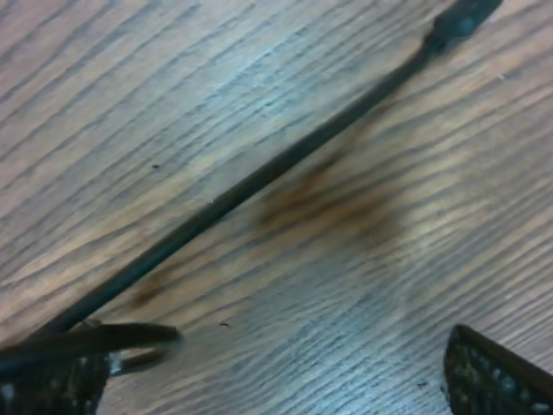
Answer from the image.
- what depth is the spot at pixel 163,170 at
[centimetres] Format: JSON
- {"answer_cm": 13.4}
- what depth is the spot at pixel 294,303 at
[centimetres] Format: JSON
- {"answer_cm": 13.9}
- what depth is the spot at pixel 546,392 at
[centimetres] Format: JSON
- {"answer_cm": 6.1}
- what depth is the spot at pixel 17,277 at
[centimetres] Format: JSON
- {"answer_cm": 14.0}
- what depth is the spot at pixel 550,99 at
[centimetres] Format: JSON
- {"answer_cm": 12.7}
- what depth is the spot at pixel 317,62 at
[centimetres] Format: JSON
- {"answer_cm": 12.8}
